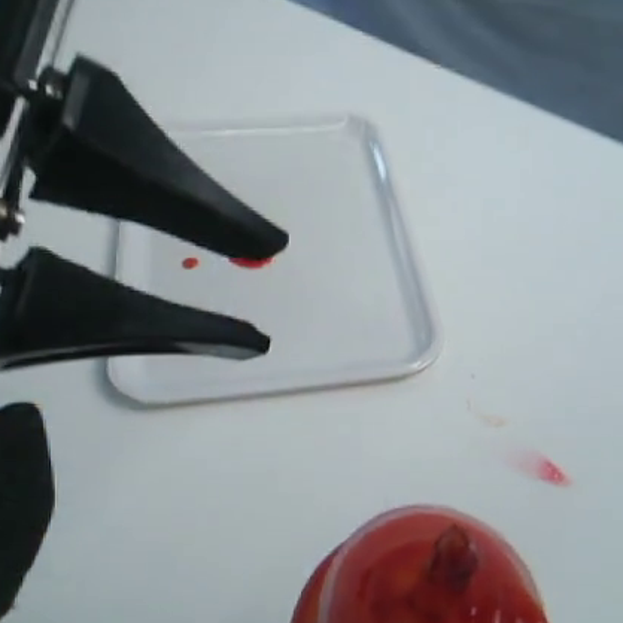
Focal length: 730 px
> How far apart sideways are the gripper tips and the white tray at pixel x=415, y=319, and in what direction?
About 5.3 centimetres to the right.
> Give the along-axis distance from the fingertip plane to the white tray at pixel x=415, y=319.
34.5 centimetres along the approach axis.
